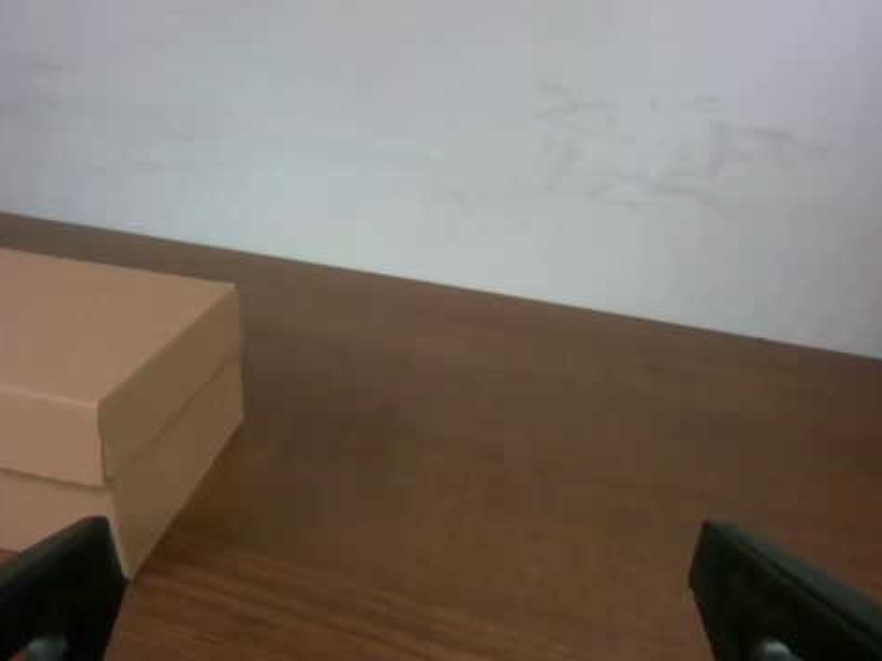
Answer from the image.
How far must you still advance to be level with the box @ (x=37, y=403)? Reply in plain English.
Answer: 131 millimetres from the fingertips.
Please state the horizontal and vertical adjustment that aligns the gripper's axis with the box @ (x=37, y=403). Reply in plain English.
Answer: It's 150 millimetres to the left and 55 millimetres down.
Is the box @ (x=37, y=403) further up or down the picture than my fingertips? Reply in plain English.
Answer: The box @ (x=37, y=403) is further up in the picture.
